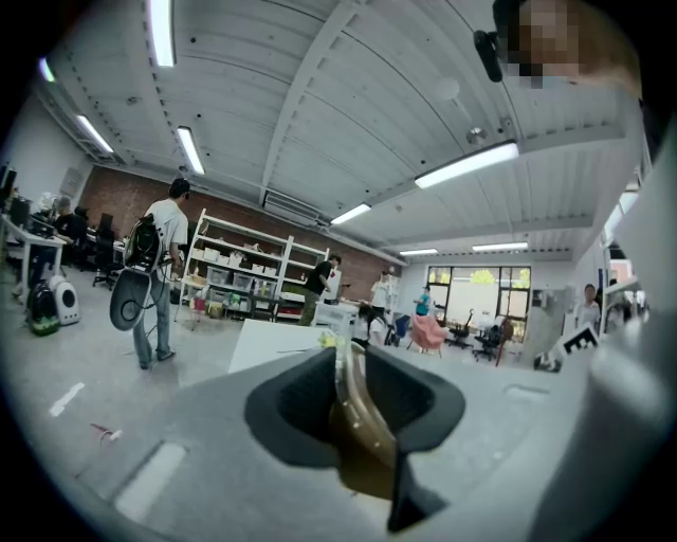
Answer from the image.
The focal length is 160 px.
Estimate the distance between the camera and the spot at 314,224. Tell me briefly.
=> It's roughly 4.19 metres from the lens.
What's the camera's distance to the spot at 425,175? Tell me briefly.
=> It's roughly 1.67 metres from the lens.
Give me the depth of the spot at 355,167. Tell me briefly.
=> 2.32 metres.
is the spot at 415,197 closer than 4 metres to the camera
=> yes
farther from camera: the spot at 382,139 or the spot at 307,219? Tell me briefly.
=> I'd go with the spot at 307,219.
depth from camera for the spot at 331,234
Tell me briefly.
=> The depth is 4.63 metres.
